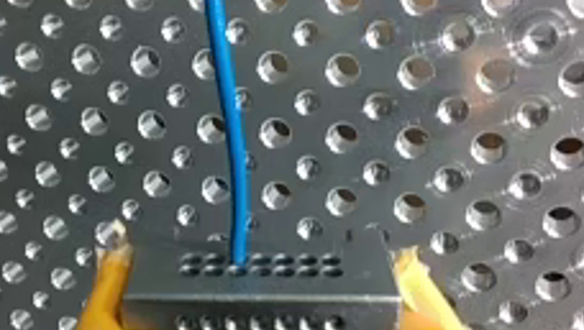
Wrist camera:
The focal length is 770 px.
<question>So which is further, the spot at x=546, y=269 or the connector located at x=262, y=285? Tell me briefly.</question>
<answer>The spot at x=546, y=269, by depth.</answer>
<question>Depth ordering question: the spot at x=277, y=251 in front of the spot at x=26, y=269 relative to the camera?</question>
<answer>Yes</answer>
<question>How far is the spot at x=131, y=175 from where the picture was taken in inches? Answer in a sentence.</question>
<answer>Its depth is about 9.7 in.</answer>
